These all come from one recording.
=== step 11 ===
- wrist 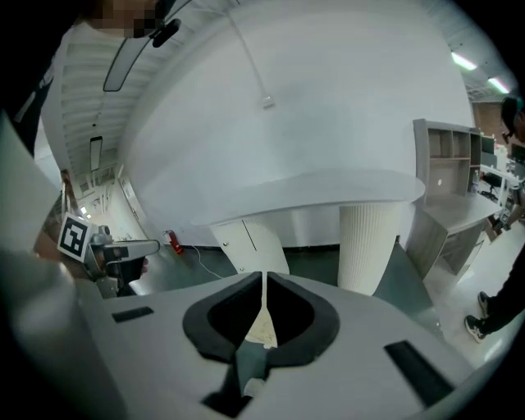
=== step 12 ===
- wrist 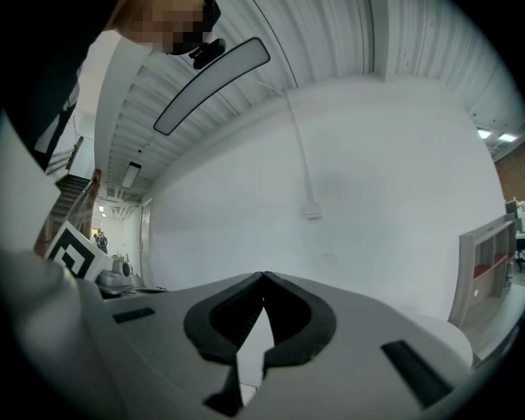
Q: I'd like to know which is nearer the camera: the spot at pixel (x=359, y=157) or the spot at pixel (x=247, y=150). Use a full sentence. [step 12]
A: Between the spot at pixel (x=359, y=157) and the spot at pixel (x=247, y=150), the one more in the foreground is the spot at pixel (x=359, y=157).
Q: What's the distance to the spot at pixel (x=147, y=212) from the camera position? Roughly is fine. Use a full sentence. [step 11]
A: The camera's distance to the spot at pixel (x=147, y=212) comes out to 1947 mm.
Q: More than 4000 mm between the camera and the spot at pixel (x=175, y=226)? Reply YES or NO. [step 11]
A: NO
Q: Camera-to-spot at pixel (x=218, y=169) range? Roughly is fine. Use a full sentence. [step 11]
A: From the lens, the spot at pixel (x=218, y=169) is about 1020 mm away.
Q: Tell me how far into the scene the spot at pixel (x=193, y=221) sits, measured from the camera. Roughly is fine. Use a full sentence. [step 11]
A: The distance from the camera to the spot at pixel (x=193, y=221) is 592 mm.
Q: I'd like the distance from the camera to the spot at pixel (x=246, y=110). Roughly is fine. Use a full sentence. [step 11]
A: Along the camera's viewing axis, the spot at pixel (x=246, y=110) is 738 mm out.
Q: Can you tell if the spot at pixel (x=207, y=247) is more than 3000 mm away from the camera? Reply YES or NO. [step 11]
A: NO
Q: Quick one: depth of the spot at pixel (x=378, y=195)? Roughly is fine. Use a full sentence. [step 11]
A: The z-distance from the camera to the spot at pixel (x=378, y=195) is 276 mm.
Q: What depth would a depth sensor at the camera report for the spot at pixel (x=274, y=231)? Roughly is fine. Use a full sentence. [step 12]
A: The spot at pixel (x=274, y=231) sits 797 mm from the camera.
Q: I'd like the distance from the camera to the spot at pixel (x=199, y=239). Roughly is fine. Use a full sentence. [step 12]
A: Seen from the camera, the spot at pixel (x=199, y=239) lies at a depth of 1129 mm.
